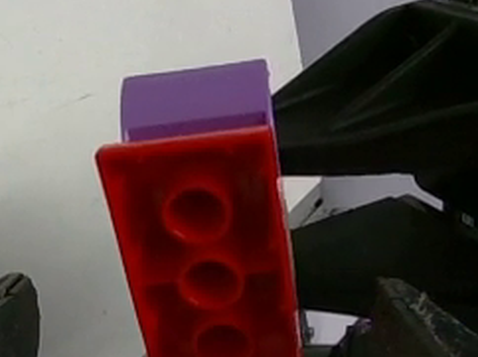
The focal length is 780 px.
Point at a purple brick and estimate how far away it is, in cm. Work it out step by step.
Pixel: (216, 99)
Edges: (121, 110), (270, 91)
Size in pixels = √((270 - 121)² + (110 - 91)²) = 150 px
Actual size ≈ 3.1 cm
Distance from the camera = focal length × actual size / size in pixels = 780 × 3.1 / 150 = 16.1 cm
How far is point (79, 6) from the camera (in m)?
0.422
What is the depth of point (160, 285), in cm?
15.4
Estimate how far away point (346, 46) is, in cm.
21.2
